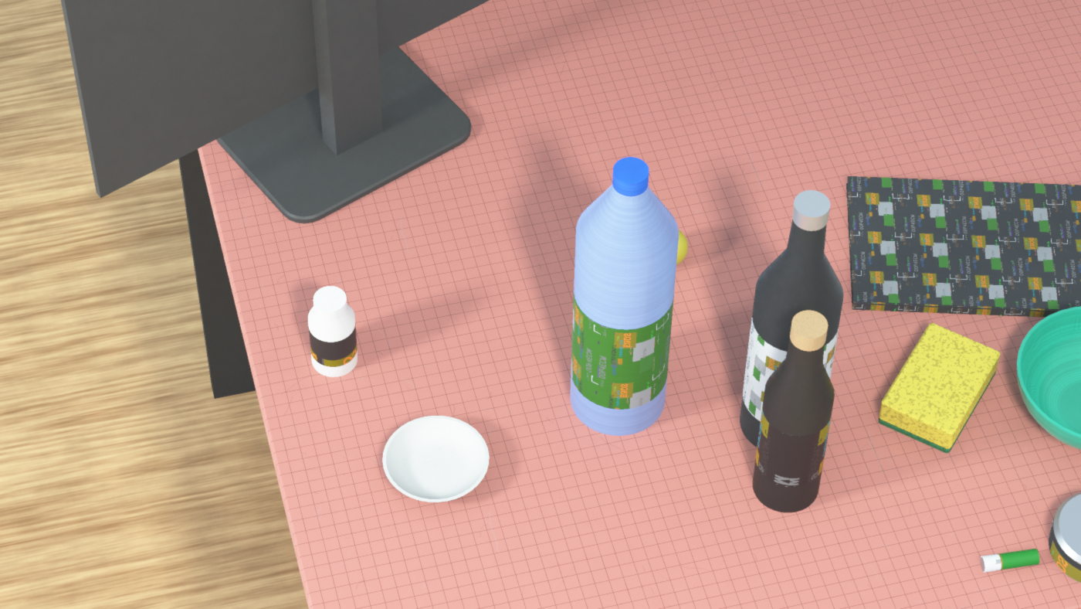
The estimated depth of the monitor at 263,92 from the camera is 242 centimetres.
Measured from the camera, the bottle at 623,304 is 217 centimetres away.
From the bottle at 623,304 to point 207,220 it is 85 centimetres.
